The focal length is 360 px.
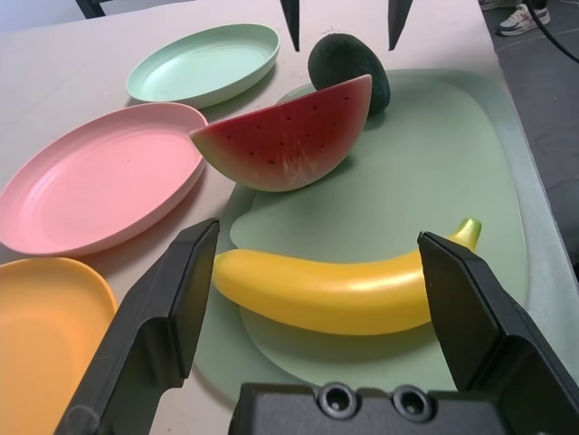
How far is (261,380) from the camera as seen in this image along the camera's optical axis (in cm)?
19.1

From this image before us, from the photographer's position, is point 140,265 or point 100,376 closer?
point 100,376

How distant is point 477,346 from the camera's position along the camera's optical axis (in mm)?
86

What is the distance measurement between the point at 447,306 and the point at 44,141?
46.8 cm

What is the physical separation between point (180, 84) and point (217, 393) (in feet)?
1.204

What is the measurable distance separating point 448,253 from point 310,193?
0.568 ft

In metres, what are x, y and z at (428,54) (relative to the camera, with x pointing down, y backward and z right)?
(-0.172, -0.369, 0.145)

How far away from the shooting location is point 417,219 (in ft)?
0.768

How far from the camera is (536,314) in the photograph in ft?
0.581

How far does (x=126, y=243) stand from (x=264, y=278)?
147 millimetres

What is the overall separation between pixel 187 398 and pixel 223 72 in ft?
1.185

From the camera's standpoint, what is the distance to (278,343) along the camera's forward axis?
201 mm

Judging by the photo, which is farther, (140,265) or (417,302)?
(140,265)

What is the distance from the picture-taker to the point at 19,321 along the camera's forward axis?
0.247 metres

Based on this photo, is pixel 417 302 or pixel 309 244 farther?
pixel 309 244

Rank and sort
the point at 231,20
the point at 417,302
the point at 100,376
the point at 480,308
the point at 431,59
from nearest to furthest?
the point at 100,376, the point at 480,308, the point at 417,302, the point at 431,59, the point at 231,20

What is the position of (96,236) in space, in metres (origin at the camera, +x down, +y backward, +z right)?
(0.013, -0.287, -0.156)

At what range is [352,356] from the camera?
0.187 m

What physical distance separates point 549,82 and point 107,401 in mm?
1748

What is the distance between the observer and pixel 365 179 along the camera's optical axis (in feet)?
0.882

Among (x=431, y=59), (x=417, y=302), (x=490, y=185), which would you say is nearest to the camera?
(x=417, y=302)

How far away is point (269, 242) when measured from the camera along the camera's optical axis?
249 mm

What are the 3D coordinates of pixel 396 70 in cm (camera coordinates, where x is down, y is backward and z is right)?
(-15.2, -36.0, 10.9)
